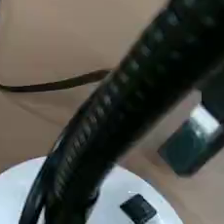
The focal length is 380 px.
Question: What does the small black switch at (139, 211) measure across? Reply in plain English.
Answer: Probably around 16 mm.

Question: So how far away from us is the small black switch at (139, 211) in this picture? Reply in plain English.
Answer: 219 mm, roughly.

